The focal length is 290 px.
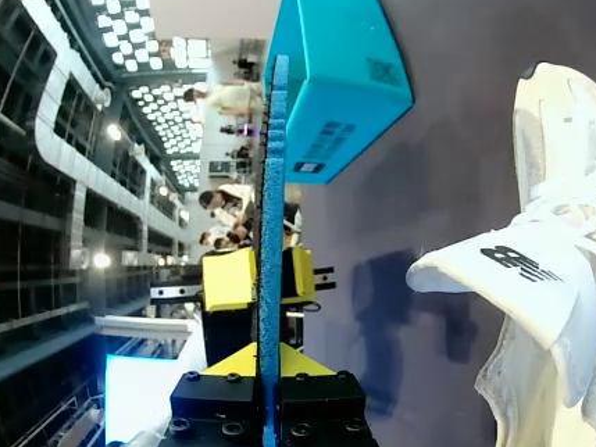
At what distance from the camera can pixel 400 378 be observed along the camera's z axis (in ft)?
1.124

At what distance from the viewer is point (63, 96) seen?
13.845ft

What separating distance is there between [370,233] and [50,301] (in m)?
6.460

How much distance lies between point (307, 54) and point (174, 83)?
777.4 cm

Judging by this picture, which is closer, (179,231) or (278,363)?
(278,363)

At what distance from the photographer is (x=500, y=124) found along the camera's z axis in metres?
0.205

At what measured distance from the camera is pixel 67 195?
4.849m

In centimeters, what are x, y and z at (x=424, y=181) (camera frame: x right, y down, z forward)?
(15.2, -5.2, 32.6)

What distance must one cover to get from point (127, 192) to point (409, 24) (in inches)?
318.64

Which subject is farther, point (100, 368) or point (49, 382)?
point (100, 368)

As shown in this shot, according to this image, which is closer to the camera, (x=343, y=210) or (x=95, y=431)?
(x=343, y=210)

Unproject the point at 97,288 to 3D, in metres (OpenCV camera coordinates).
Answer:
(-4.809, 1.534, 5.742)

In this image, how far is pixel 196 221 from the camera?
7551 millimetres

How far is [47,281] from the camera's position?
13.587 ft

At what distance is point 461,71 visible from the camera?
0.792ft

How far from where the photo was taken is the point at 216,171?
7218mm

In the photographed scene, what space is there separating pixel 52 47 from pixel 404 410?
21.758 ft

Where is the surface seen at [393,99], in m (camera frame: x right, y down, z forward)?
(0.122, -0.156, 0.330)

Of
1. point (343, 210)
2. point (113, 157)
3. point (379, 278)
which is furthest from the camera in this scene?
point (113, 157)

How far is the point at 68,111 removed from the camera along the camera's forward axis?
450.3cm

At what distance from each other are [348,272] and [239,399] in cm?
49.1

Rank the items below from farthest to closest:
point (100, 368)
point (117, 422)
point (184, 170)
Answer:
1. point (184, 170)
2. point (100, 368)
3. point (117, 422)

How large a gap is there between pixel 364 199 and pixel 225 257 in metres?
0.384
